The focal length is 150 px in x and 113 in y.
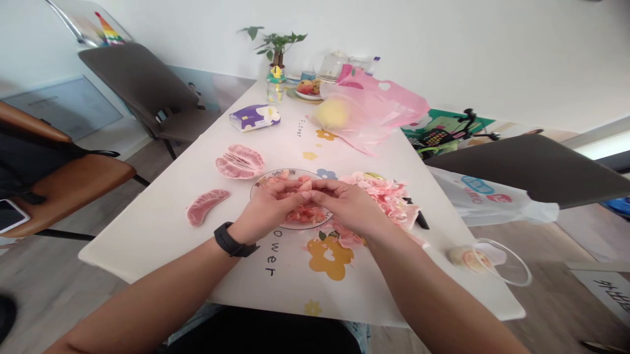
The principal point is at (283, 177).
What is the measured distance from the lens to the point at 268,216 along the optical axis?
210mm

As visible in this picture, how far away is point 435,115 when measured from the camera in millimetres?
1186

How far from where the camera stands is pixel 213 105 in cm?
132.5

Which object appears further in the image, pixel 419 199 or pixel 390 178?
pixel 390 178

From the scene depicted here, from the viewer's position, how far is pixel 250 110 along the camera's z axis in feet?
1.795

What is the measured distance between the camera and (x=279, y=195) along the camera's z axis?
0.266 metres

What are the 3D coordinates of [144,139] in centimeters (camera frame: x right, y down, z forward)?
(-128.1, -46.0, 140.9)

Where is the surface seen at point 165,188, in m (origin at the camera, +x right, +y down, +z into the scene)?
(-0.281, 0.034, 0.363)

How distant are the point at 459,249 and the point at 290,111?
802mm

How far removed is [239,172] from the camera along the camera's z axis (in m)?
0.375

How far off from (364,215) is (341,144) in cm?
46.5

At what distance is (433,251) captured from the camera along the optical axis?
336mm

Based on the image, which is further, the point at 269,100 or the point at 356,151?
the point at 269,100

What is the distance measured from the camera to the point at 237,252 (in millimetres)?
205

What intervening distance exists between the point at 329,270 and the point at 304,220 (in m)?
0.125

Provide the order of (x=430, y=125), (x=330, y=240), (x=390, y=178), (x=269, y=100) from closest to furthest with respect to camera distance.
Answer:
(x=330, y=240)
(x=390, y=178)
(x=269, y=100)
(x=430, y=125)

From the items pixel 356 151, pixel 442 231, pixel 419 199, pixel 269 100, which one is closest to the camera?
pixel 442 231

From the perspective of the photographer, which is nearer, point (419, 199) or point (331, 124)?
point (419, 199)

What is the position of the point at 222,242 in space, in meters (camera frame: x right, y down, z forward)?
(-0.083, 0.118, 0.208)

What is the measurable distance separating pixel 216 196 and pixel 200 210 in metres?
0.050

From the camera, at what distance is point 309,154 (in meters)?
0.520

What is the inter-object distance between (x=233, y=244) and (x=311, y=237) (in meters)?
0.183

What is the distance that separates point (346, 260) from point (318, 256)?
58mm
